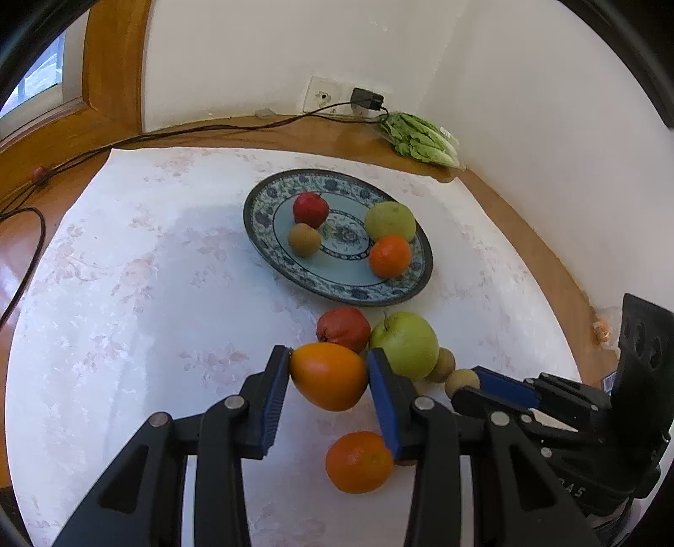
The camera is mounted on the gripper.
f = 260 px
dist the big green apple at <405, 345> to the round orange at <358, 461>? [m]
approx. 0.069 m
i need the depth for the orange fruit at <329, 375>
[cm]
approx. 10.7 cm
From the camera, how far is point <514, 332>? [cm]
approx. 23.2 cm
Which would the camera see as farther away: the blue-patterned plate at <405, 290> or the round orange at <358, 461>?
the blue-patterned plate
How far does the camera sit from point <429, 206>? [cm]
approx. 33.5 cm
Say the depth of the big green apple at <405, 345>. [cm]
approx. 14.0 cm
